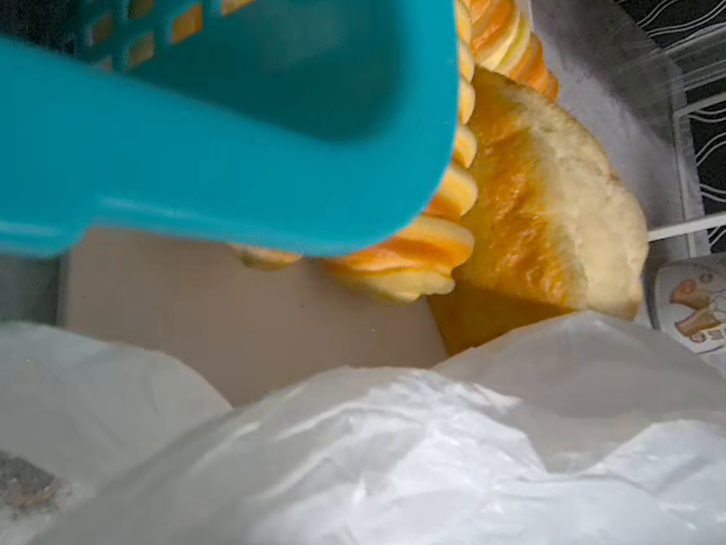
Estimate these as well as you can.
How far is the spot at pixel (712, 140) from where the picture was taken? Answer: Approximately 715mm.
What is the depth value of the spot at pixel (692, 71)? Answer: Approximately 718mm.
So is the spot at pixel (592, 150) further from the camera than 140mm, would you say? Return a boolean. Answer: True
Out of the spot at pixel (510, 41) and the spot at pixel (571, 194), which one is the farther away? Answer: The spot at pixel (510, 41).
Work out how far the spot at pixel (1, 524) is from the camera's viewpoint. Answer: Approximately 123mm.
